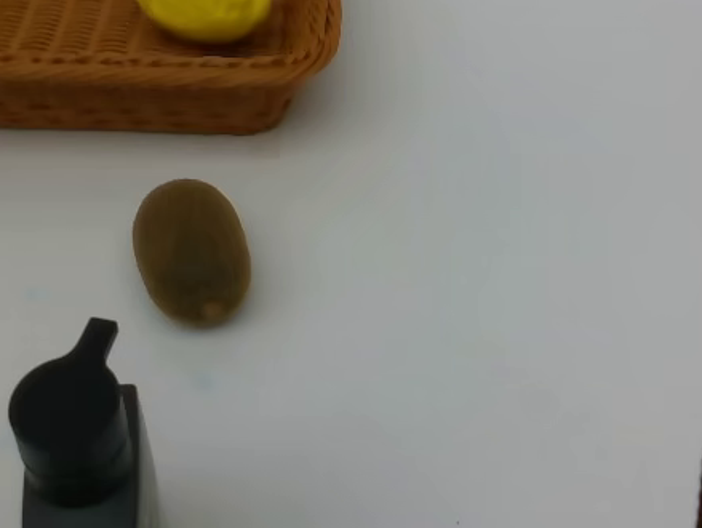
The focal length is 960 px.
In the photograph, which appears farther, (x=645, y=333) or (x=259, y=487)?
(x=645, y=333)

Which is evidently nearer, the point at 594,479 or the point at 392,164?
the point at 594,479

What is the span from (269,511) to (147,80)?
0.740 feet

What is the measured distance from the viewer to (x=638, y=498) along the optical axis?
411 mm

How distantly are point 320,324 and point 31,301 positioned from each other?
5.67 inches

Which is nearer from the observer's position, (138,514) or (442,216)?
(138,514)

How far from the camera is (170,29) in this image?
0.567 m

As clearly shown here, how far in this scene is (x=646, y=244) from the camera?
51.0 cm

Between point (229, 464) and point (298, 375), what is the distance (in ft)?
0.180

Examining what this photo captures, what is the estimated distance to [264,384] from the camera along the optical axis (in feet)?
1.453

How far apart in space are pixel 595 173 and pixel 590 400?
15.6cm

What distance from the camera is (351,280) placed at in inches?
19.18

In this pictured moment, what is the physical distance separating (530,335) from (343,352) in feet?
0.296

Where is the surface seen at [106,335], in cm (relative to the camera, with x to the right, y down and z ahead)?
(-7.5, 2.2, 29.3)

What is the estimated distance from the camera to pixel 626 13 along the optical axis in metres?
0.656

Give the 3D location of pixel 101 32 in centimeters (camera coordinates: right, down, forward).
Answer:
(-16.3, -15.1, 62.0)

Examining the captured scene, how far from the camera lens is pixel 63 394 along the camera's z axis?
27.0 centimetres

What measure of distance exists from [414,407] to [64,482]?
0.657ft

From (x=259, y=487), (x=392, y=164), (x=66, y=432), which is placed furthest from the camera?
(x=392, y=164)

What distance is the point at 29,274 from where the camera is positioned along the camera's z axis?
0.483 m

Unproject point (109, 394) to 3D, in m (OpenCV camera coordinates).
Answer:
(-0.069, 0.037, 0.274)

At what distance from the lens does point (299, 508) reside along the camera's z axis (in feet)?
1.318

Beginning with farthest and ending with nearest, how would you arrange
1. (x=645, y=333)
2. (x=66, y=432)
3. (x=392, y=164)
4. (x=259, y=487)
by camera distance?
1. (x=392, y=164)
2. (x=645, y=333)
3. (x=259, y=487)
4. (x=66, y=432)
